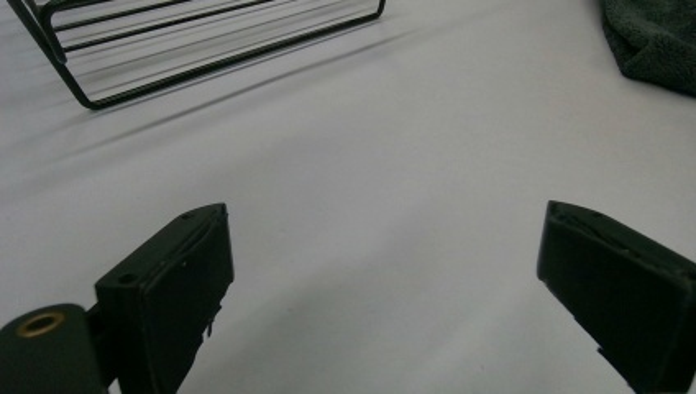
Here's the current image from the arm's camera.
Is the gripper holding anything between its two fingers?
No, there is nothing between the gripper's fingers.

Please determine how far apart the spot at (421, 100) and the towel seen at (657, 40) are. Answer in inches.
Just about 6.7 inches.

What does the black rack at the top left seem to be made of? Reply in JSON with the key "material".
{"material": "metal wire"}

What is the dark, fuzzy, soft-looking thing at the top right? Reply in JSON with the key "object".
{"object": "cloth or towel"}

